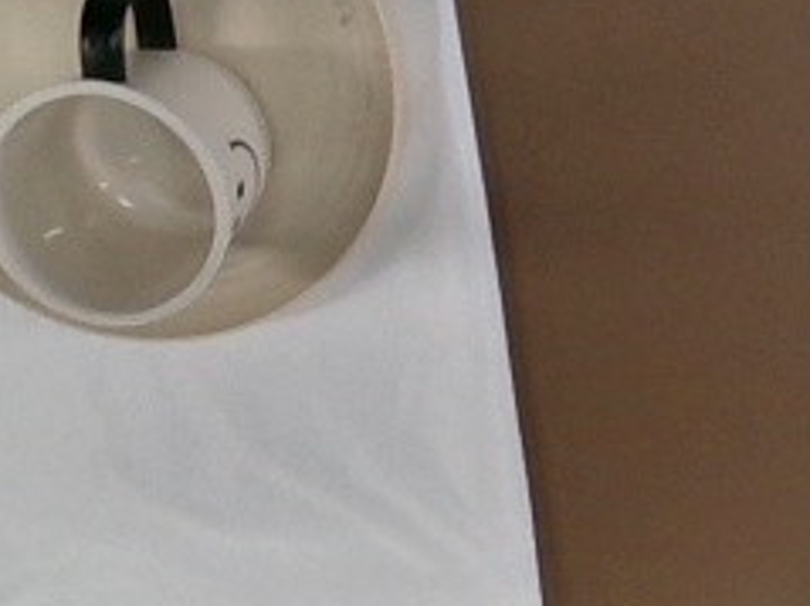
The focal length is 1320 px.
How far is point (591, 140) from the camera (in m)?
0.561
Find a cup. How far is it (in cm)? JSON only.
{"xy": [116, 184], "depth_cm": 56.6}
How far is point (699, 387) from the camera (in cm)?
59.8
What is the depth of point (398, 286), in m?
0.581
